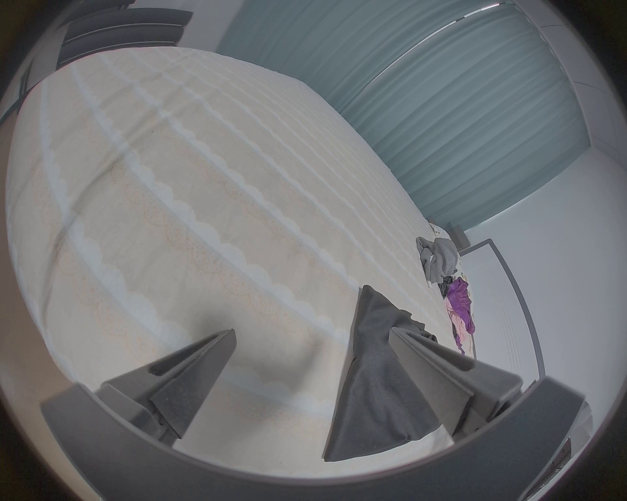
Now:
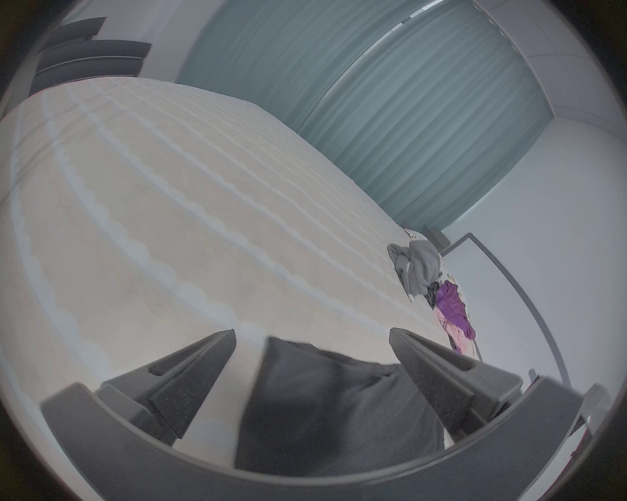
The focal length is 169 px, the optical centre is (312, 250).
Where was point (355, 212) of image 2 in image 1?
[394, 204]
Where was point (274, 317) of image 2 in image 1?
[361, 276]
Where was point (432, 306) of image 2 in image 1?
[443, 296]
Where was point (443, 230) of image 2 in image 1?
[466, 231]
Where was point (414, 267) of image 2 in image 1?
[436, 260]
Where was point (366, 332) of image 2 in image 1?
[401, 297]
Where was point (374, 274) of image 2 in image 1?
[407, 259]
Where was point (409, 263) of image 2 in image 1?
[432, 256]
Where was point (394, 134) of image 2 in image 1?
[435, 130]
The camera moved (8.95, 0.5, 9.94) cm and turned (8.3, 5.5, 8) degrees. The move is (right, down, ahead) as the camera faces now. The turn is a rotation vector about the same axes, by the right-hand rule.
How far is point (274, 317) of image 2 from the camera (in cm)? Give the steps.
Same point in image 1: (361, 276)
Lens distortion: small
Corrected for the turn = (361, 276) rotated by (-8.3, -5.5, -8) degrees = (350, 295)
Shift in x = 350 - 274 = 76 px
Pixels from centre = 350 - 312 = 38 px
Depth = (focal length * move right - pixels from centre * move ahead) / shift = (169 * 8.95 - 38 * 9.94) / 76 = (1512.55 - 377.72) / 76 = 1134.83 / 76 = 14.9 cm
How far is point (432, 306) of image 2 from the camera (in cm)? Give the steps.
Same point in image 1: (443, 296)
Lens distortion: too large to triangulate
Depth ~ 50.4 cm
